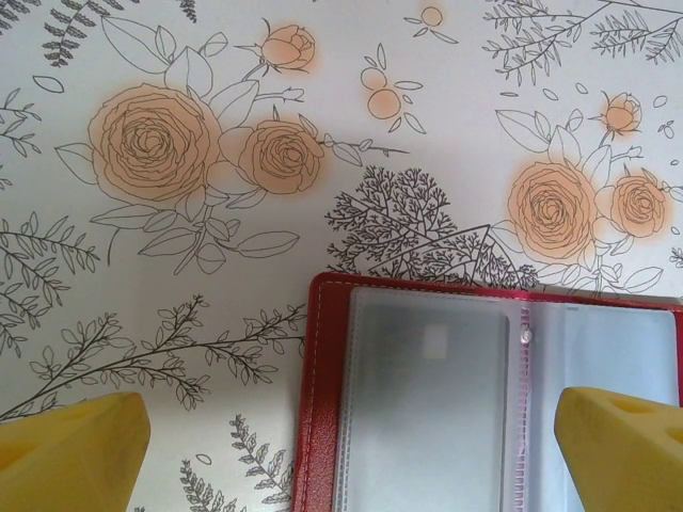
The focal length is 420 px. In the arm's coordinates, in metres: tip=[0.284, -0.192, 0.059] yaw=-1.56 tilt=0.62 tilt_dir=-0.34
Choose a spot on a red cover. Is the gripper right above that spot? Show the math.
Red cover: at (331, 288)
Going straight down, the gripper lands at: (321, 379)
Gap right in the picture ≈ 0.002 m
Gap up in the picture ≈ 0.029 m
Picture right, in the arm's axes = (cos(yaw), sin(yaw)) = (cos(-1.56), sin(-1.56)) = (0.011, -1.000)
Picture up, in the arm's axes = (-sin(yaw), cos(yaw)) = (1.000, 0.011)
Move = gap right * picture right + gap up * picture up = 0.002 * (0.011, -1.000) + 0.029 * (1.000, 0.011) = (0.029, -0.002) m
Target = tip + move = (0.284, -0.192) + (0.029, -0.002) = (0.313, -0.194) m
Length of the move = sqrt(0.029^2 + (-0.002)^2) = 0.029 m
Lined up (within 0.02 m)? 0.029 >= 0.02, so no
